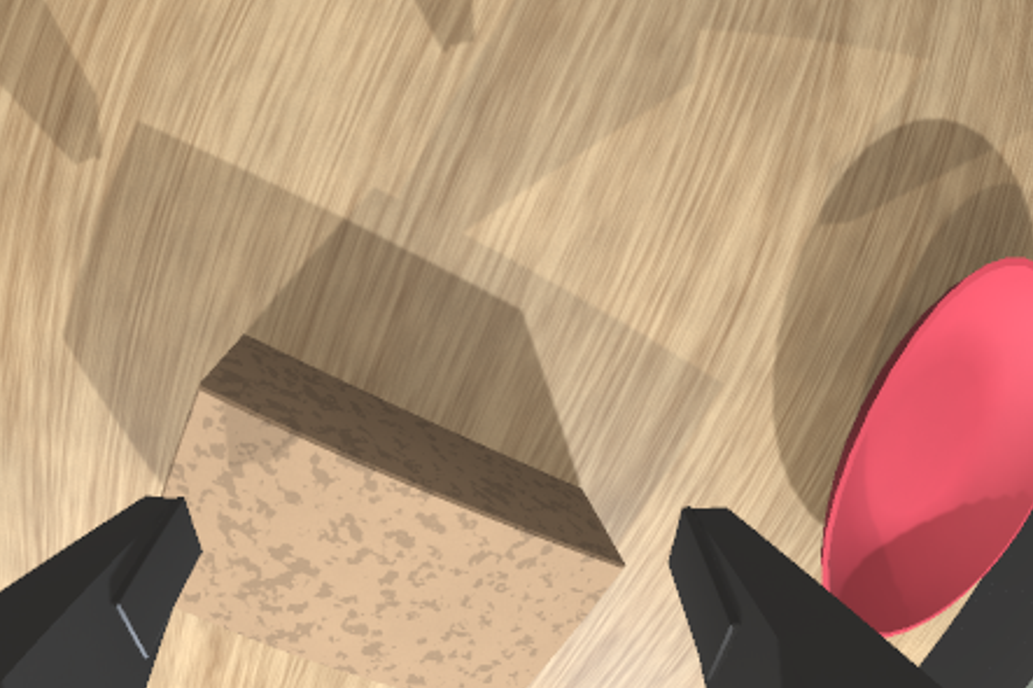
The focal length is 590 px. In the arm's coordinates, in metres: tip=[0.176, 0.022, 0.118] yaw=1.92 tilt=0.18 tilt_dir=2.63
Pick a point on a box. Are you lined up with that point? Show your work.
Box: at (378, 535)
Going straight down, the gripper lands at: (414, 407)
Offset right in the image ≈ -0.010 m
Offset up in the image ≈ -0.013 m
Image right, in the arm's axes = (cos(yaw), sin(yaw)) = (cos(1.92), sin(1.92)) = (-0.342, 0.940)
Image up, in the arm's axes = (-sin(yaw), cos(yaw)) = (-0.940, -0.342)
Move = offset right × image right + offset up × image up = -0.010 × (-0.342, 0.940) + (-0.013) × (-0.940, -0.342) = (0.016, -0.005) m
Goal = tip + move = (0.176, 0.022) + (0.016, -0.005) = (0.192, 0.017) m
Length of the move = √(0.016² + (-0.005)²) = 0.017 m
Lined up (within 0.02 m)? 0.017 < 0.02, so yes
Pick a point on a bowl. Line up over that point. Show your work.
Bowl: at (950, 446)
Going straight down, the gripper lands at: (414, 407)
Offset right in the image ≈ 0.231 m
Offset up in the image ≈ -0.032 m
Image right, in the arm's axes = (cos(yaw), sin(yaw)) = (cos(1.92), sin(1.92)) = (-0.342, 0.940)
Image up, in the arm's axes = (-sin(yaw), cos(yaw)) = (-0.940, -0.342)
Move = offset right × image right + offset up × image up = 0.231 × (-0.342, 0.940) + (-0.032) × (-0.940, -0.342) = (-0.049, 0.228) m
Goal = tip + move = (0.176, 0.022) + (-0.049, 0.228) = (0.127, 0.250) m
Length of the move = √((-0.049)² + 0.228²) = 0.233 m
Lined up before moving (within 0.02 m)? 0.233 ≥ 0.02, so no
